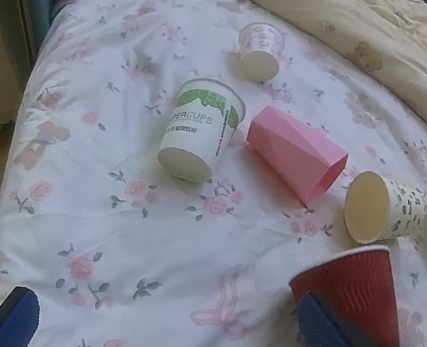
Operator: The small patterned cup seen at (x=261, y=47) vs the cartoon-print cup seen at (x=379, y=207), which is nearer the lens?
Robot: cartoon-print cup
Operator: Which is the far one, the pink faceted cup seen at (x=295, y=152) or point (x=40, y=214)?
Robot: pink faceted cup seen at (x=295, y=152)
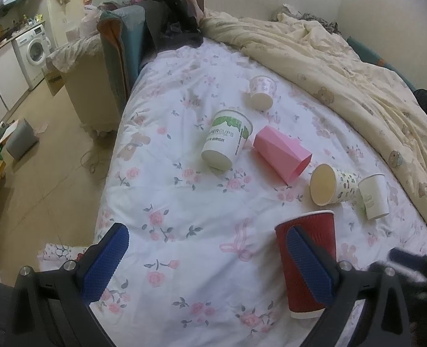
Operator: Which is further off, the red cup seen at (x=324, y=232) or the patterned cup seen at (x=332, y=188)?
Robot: patterned cup
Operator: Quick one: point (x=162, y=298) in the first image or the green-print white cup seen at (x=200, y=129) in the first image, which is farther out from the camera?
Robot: green-print white cup seen at (x=200, y=129) in the first image
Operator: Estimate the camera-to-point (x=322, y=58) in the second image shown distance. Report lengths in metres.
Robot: 0.619
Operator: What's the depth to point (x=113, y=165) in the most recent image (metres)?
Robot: 0.278
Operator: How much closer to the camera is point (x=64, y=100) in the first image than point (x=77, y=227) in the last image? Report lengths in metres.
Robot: 0.335
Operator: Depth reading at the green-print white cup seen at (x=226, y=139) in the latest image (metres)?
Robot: 0.272
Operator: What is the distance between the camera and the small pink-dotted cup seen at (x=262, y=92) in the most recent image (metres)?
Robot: 0.379
